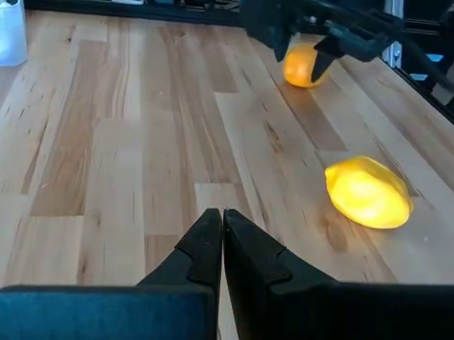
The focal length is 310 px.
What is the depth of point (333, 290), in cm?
3.7
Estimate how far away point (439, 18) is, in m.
0.623
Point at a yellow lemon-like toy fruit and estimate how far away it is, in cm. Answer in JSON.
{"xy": [299, 65], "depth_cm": 38.9}
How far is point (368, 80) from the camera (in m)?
0.454
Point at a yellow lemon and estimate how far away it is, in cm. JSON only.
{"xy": [366, 189], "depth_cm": 23.7}
